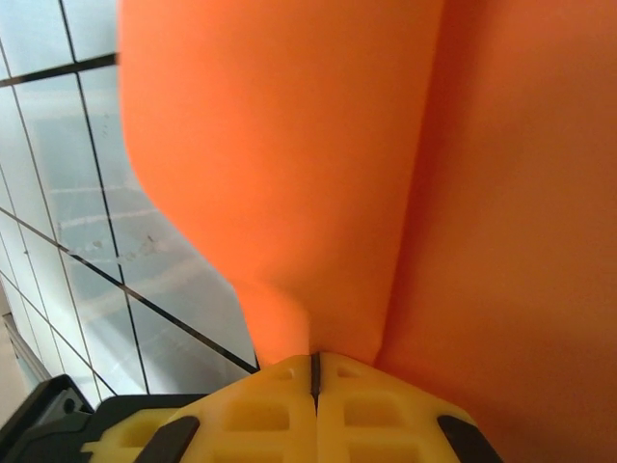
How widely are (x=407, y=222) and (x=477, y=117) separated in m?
0.022

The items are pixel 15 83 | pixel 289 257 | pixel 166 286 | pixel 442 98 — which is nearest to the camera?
pixel 442 98

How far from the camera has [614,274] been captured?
0.176ft

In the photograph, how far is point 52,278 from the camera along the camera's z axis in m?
0.285

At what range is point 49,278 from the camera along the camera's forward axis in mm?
293

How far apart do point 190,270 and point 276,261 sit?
2.33 inches

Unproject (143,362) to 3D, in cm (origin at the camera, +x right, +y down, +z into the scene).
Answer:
(-8.7, 6.7, 20.0)

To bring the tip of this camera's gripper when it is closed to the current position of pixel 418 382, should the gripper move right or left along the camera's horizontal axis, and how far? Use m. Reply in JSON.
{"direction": "right", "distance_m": 0.022}

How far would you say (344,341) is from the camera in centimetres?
8.8

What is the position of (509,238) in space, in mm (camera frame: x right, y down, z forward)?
(33, 1, 61)

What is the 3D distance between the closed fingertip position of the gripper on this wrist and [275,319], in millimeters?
17

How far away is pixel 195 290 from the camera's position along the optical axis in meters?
0.138

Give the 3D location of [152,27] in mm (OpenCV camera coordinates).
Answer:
(-38, -51, 92)

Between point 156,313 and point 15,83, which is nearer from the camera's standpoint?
point 156,313

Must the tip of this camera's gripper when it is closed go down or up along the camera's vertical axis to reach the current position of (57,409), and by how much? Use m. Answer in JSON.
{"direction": "down", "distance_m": 0.030}

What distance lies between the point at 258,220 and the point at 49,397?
119 millimetres

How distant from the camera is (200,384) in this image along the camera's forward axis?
0.159 meters

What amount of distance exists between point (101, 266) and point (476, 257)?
195 mm

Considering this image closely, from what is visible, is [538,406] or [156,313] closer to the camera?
[538,406]

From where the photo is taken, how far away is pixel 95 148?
6.38 inches

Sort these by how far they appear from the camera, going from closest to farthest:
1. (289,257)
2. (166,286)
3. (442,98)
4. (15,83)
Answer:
(442,98) → (289,257) → (166,286) → (15,83)

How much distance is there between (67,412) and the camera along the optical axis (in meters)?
0.140

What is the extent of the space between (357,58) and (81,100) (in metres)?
0.142

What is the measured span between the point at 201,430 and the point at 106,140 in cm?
13.2

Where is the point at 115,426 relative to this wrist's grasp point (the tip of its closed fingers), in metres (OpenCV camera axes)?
(-0.060, 0.023, 0.021)

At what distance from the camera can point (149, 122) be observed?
0.347 ft

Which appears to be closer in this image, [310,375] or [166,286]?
[310,375]
